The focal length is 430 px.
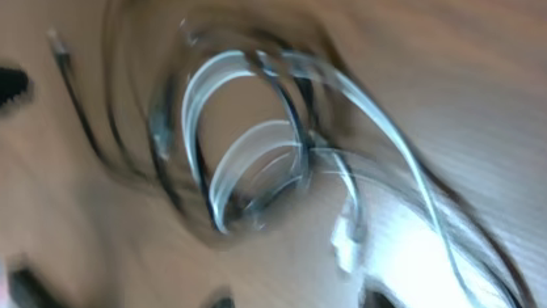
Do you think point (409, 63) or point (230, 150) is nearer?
point (409, 63)

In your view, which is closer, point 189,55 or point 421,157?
point 421,157

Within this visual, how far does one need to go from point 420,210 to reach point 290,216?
0.083 metres

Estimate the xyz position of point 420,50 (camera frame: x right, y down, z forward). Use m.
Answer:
(0.067, -0.047, 0.192)

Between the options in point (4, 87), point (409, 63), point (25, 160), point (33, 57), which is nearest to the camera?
point (409, 63)

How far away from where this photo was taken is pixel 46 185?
48.5cm

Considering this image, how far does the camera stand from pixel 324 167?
23.7 cm

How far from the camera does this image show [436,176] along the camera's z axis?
0.197 meters

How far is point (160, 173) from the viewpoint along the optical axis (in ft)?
1.114

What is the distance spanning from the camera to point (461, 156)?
0.617 feet

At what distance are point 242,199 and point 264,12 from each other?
0.119m

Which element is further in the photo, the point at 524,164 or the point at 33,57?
the point at 33,57

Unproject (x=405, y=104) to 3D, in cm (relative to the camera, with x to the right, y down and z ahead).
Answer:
(6.3, -2.3, 20.0)

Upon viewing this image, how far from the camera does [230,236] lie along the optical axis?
0.299 meters

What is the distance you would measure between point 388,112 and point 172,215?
0.203m

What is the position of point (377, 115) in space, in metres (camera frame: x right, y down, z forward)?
(0.052, -0.019, 0.212)

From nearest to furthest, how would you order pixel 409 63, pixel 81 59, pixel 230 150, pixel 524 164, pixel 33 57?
pixel 524 164
pixel 409 63
pixel 230 150
pixel 81 59
pixel 33 57

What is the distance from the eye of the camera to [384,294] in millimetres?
226

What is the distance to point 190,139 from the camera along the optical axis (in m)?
0.308

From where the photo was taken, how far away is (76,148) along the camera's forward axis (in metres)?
0.422

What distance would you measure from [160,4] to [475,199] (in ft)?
0.785

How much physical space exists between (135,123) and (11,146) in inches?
11.00

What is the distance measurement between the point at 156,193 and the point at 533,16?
0.925 feet
